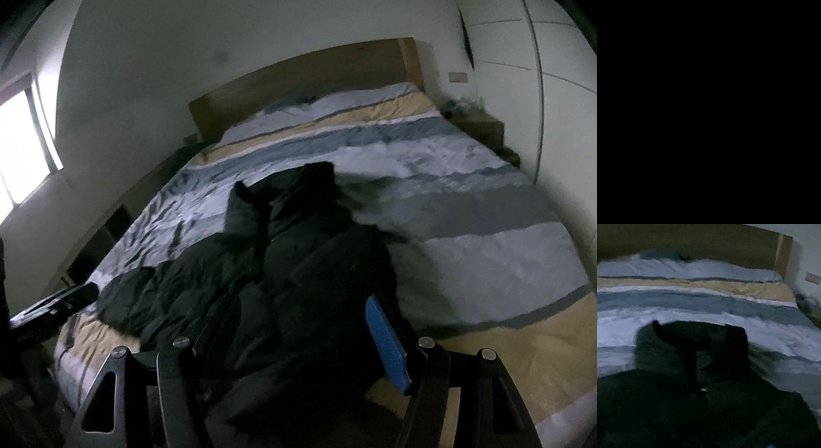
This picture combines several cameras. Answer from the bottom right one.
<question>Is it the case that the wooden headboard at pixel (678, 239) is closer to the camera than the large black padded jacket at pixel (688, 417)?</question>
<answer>no</answer>
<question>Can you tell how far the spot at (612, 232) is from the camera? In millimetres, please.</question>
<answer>1436 millimetres</answer>
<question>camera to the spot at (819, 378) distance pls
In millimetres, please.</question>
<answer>604 millimetres</answer>
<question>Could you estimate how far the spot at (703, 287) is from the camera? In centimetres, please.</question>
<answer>130.1 centimetres</answer>
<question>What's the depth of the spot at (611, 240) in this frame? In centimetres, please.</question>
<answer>146.4 centimetres</answer>
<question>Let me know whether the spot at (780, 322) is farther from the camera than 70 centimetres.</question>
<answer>yes</answer>
